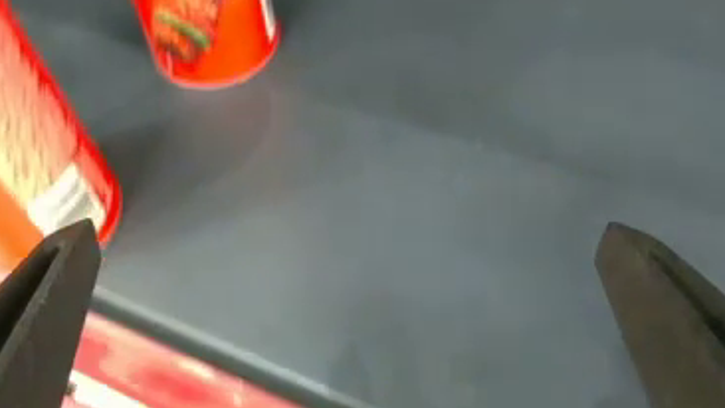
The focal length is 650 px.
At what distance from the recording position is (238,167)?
0.29m

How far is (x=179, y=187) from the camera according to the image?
289mm

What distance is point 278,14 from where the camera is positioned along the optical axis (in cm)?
35.8

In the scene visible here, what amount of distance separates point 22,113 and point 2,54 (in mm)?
21

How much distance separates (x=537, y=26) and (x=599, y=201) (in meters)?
0.11

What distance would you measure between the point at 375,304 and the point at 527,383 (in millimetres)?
62

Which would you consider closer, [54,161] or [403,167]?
[54,161]

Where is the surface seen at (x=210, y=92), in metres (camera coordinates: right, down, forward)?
(-0.076, -0.055, 0.325)

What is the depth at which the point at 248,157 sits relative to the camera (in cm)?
29.9

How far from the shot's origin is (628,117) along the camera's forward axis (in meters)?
0.31

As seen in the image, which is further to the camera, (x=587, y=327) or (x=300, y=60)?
(x=300, y=60)

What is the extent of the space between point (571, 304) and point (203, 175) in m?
0.16

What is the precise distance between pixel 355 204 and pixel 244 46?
99 mm

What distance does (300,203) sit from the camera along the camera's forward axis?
0.28m

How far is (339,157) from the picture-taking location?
0.30 metres

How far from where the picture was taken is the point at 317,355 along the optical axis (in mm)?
239

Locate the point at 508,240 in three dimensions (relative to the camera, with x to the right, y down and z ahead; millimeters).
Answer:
(58, 15, 269)

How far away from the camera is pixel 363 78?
0.33 meters

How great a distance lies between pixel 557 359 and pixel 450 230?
0.07 m

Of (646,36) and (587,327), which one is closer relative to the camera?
(587,327)

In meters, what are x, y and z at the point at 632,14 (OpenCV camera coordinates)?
(0.133, -0.093, 0.351)
